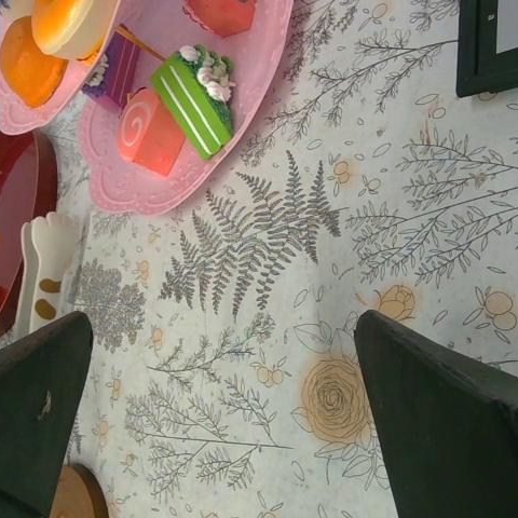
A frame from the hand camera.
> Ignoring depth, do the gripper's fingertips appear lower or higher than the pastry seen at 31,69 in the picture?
The gripper's fingertips are lower in the picture.
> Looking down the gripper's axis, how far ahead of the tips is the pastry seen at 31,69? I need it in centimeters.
The pastry seen at 31,69: 21.2 cm.
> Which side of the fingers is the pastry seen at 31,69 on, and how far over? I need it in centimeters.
It comes to 12.7 cm to the left.
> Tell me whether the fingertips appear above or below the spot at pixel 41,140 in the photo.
In the photo, the fingertips are below the spot at pixel 41,140.
